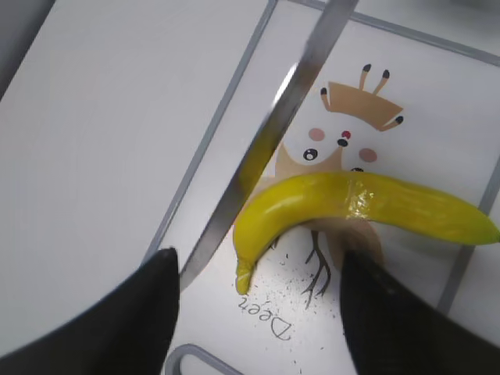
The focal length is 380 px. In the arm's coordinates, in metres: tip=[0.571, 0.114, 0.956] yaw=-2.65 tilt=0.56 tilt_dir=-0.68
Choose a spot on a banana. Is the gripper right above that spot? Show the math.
Banana: pixel (423, 210)
Where the gripper would land: (311, 254)
Error right in the picture ≈ 0.076 m
Error up in the picture ≈ 0.032 m
Picture right, in the arm's axes = (cos(yaw), sin(yaw)) = (cos(-2.65), sin(-2.65)) = (-0.882, -0.472)
Picture up, in the arm's axes = (-sin(yaw), cos(yaw)) = (0.472, -0.882)
Move = error right × picture right + error up × picture up = 0.076 × (-0.882, -0.472) + 0.032 × (0.472, -0.882) = (-0.052, -0.064) m
Target = tip + move = (0.571, 0.114) + (-0.052, -0.064) = (0.519, 0.050) m
Distance to move = √((-0.052)² + (-0.064)²) = 0.082 m
Lined up (within 0.02 m)? 0.082 ≥ 0.02, so no
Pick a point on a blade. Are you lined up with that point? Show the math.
Blade: pixel (301, 77)
Where the gripper would land: (311, 254)
Error right in the picture ≈ -0.008 m
Error up in the picture ≈ 0.147 m
Picture right, in the arm's axes = (cos(yaw), sin(yaw)) = (cos(-2.65), sin(-2.65)) = (-0.882, -0.472)
Picture up, in the arm's axes = (-sin(yaw), cos(yaw)) = (0.472, -0.882)
Move = error right × picture right + error up × picture up = -0.008 × (-0.882, -0.472) + 0.147 × (0.472, -0.882) = (0.076, -0.126) m
Target = tip + move = (0.571, 0.114) + (0.076, -0.126) = (0.647, -0.012) m
Distance to move = √(0.076² + (-0.126)²) = 0.147 m
Lined up (within 0.02 m)? 0.147 ≥ 0.02, so no
